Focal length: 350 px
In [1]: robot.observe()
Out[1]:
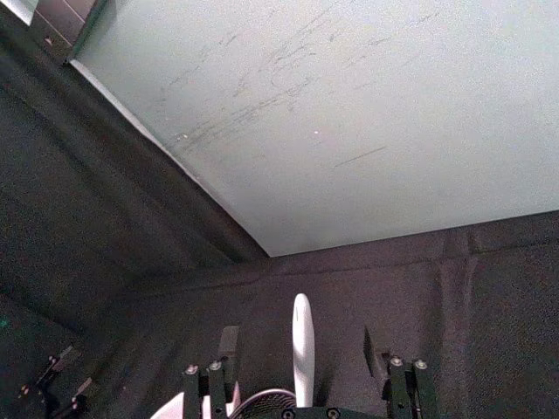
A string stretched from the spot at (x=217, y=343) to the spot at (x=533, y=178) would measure 62.0 cm.
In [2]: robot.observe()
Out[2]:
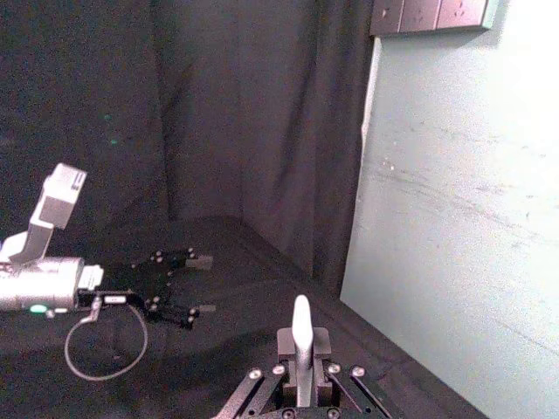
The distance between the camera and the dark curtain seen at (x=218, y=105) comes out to 81.0 cm.
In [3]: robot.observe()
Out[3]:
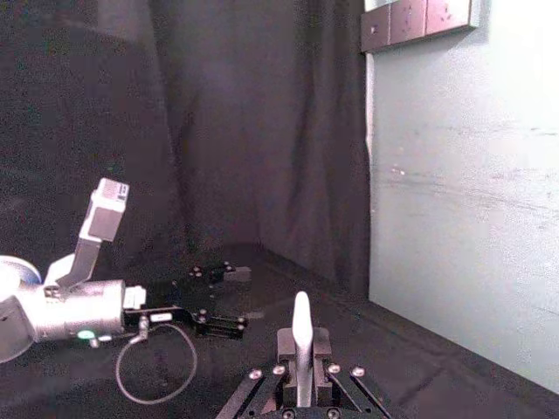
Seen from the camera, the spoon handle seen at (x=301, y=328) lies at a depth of 14.6 cm.
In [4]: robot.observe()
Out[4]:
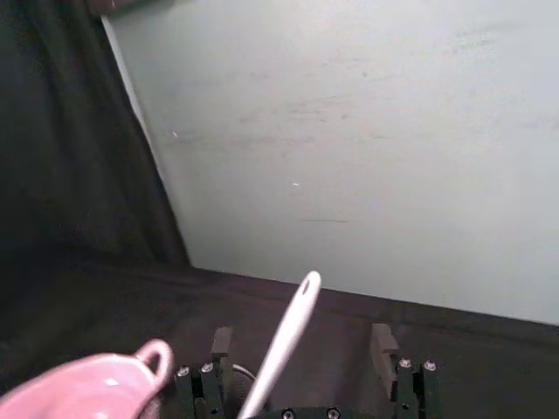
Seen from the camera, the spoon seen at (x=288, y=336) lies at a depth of 19.7 cm.
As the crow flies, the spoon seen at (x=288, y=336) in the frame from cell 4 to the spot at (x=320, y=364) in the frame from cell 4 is 18.9 cm.
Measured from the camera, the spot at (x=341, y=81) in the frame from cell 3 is 86.6 cm away.
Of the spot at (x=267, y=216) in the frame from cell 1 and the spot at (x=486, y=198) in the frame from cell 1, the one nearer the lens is the spot at (x=486, y=198) in the frame from cell 1.
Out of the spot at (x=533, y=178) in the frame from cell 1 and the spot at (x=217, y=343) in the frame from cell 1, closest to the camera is the spot at (x=217, y=343) in the frame from cell 1.
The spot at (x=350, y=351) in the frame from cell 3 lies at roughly 47.6 cm from the camera.
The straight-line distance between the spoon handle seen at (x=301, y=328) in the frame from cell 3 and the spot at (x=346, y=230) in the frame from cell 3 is 82.3 cm.
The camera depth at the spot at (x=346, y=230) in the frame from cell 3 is 95.0 cm.
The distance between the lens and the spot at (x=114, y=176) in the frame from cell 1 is 89.6 cm.
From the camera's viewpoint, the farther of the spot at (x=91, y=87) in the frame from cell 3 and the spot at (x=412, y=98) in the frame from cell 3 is the spot at (x=412, y=98) in the frame from cell 3.
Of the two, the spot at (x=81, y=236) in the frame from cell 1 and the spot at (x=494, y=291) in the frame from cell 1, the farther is the spot at (x=81, y=236) in the frame from cell 1.
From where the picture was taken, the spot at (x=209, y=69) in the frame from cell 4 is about 76.3 cm away.
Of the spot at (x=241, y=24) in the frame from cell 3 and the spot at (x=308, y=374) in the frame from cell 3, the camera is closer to the spot at (x=308, y=374) in the frame from cell 3.
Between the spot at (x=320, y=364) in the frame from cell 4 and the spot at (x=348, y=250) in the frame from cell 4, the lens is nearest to the spot at (x=320, y=364) in the frame from cell 4.
